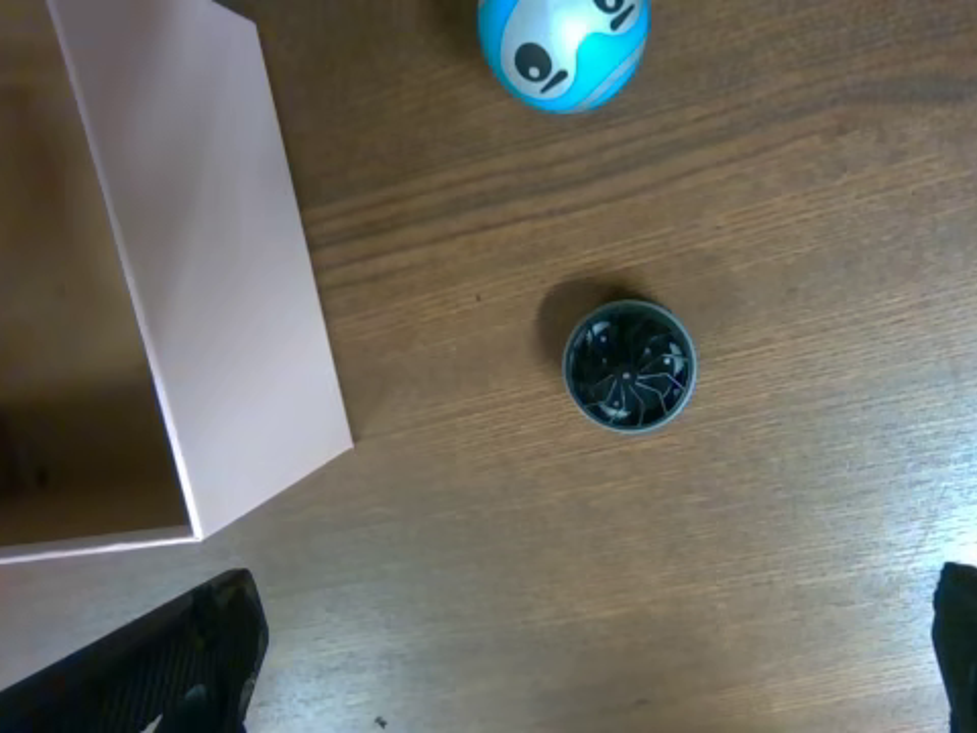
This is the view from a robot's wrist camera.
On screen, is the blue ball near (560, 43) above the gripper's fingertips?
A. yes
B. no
A.
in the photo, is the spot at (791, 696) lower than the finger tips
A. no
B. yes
B.
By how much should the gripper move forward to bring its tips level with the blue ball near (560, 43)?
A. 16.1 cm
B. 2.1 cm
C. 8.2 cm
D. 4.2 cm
A.
